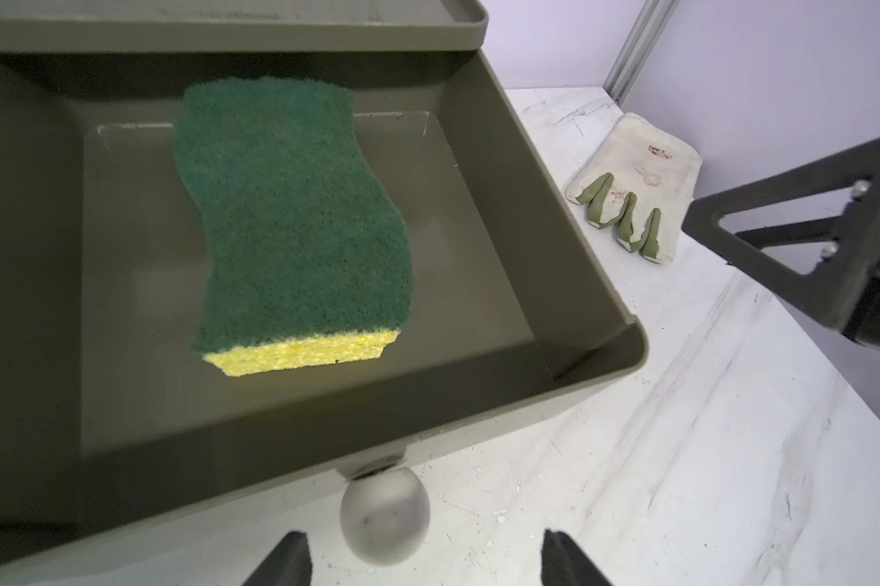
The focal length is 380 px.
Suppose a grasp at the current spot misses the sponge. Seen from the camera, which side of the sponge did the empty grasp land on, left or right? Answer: Right.
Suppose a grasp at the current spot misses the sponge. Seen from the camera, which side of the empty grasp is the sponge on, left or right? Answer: Left.
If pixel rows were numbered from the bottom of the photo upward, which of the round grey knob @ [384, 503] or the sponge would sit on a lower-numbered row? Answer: The round grey knob.
